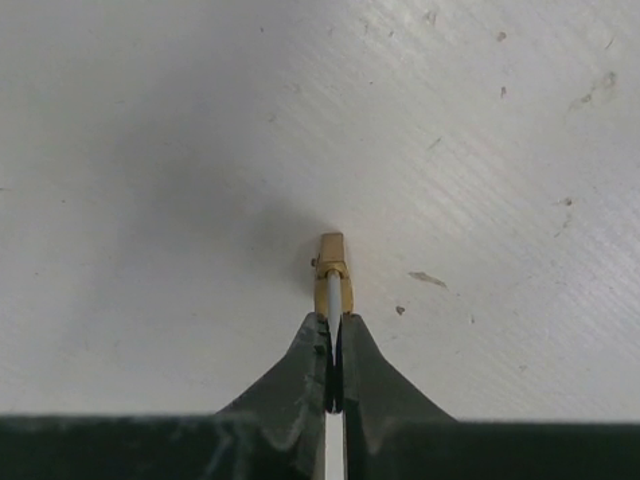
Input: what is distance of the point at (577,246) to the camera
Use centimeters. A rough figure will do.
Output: The depth is 19 cm.
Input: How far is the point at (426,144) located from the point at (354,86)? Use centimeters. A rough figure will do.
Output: About 3 cm apart.
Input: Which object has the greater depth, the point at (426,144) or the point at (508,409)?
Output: The point at (508,409) is further.
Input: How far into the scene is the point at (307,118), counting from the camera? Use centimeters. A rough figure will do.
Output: Somewhere near 17 cm.
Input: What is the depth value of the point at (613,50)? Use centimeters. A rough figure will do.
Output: The depth is 16 cm.
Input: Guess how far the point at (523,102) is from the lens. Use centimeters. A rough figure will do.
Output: It's about 17 cm away.
